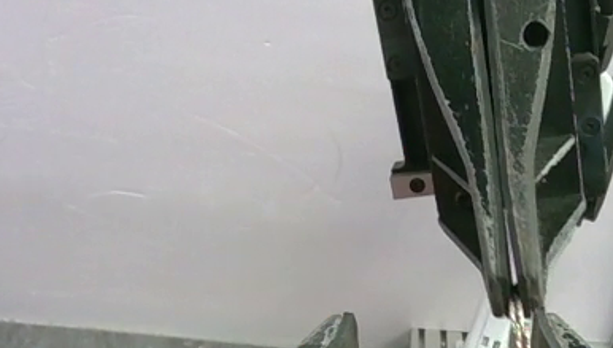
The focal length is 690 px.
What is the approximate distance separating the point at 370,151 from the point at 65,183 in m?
0.369

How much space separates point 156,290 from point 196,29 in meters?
0.347

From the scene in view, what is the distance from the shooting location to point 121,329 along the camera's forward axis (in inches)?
38.23

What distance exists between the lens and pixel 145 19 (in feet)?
2.645

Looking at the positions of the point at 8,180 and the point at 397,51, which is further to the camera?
the point at 8,180

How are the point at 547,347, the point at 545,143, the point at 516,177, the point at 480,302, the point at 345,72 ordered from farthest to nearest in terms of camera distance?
1. the point at 480,302
2. the point at 345,72
3. the point at 545,143
4. the point at 516,177
5. the point at 547,347

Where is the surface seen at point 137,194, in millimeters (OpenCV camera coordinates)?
(-198, 28, 893)

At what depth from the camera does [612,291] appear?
850mm

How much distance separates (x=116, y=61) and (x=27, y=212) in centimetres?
23.6

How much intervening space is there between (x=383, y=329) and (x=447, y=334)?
0.087 metres

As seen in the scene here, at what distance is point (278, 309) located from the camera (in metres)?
0.926

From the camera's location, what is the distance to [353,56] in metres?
0.783

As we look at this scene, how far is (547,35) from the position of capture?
0.646ft

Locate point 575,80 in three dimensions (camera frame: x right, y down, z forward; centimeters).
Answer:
(8.9, -3.2, 22.0)

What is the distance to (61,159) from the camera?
889 millimetres

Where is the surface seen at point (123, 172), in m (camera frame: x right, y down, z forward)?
(-0.211, 0.001, 0.884)

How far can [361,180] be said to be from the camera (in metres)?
0.838

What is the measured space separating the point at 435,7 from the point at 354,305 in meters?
0.736

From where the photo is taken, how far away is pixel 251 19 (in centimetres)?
78.7

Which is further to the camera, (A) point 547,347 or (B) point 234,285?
(B) point 234,285

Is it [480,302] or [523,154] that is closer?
[523,154]

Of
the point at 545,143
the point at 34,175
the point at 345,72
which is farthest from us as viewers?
the point at 34,175

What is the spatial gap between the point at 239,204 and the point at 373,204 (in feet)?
0.541
